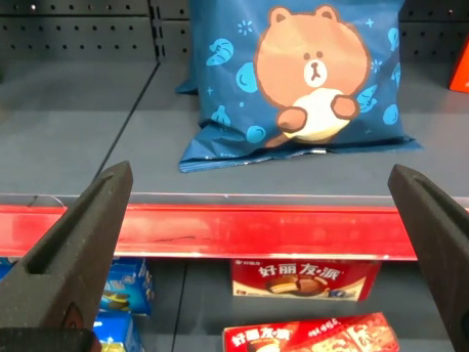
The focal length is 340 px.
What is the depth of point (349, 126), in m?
0.285
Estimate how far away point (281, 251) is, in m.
0.258
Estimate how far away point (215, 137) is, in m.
0.289
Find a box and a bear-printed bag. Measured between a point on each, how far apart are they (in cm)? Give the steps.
Box: at (355, 338), depth ≈ 48.4 cm
Bear-printed bag: at (294, 78), depth ≈ 26.4 cm
Offset across the image ≈ 33.3 cm
Depth offset = 48.4 - 26.4 = 22.0 cm
Straight-line distance = √(offset across the image² + depth offset²) = √(33.3² + 22.0²) = 39.9 cm
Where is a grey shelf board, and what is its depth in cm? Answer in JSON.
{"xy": [214, 311], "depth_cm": 61.7}
